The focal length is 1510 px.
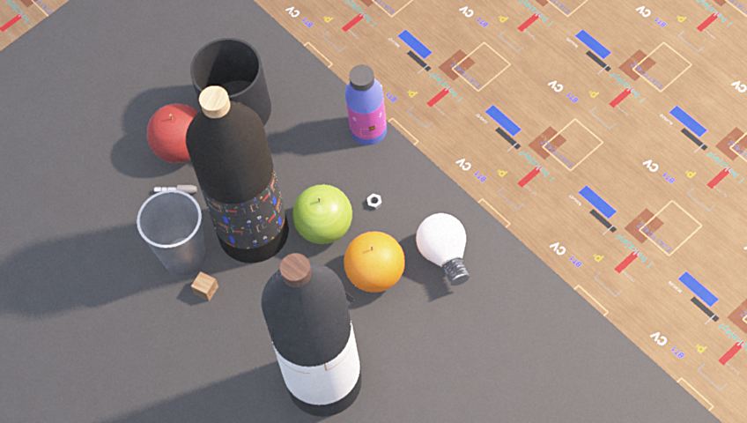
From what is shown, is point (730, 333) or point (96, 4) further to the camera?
point (730, 333)

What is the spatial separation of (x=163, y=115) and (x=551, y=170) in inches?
42.67

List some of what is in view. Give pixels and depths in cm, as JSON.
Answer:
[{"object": "bottle", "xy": [313, 336], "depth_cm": 154.6}]

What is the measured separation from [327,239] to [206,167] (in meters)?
0.23

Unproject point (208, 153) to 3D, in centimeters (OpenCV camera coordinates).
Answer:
(-17.9, -6.2, 163.5)

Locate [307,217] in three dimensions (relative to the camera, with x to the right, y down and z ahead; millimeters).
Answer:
(-78, 7, 1806)

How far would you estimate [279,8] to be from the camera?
2994mm

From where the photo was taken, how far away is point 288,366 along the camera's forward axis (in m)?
1.63

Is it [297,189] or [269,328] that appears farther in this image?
[297,189]

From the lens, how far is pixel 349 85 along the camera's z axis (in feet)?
6.02

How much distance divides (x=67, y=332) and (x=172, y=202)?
0.20m

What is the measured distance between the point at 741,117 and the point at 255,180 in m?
1.40

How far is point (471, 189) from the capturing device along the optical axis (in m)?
2.78

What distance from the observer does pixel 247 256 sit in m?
1.83

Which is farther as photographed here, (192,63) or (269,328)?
(192,63)

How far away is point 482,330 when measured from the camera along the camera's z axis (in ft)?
5.87

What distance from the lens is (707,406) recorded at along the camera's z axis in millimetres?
2556

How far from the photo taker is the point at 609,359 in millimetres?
1761
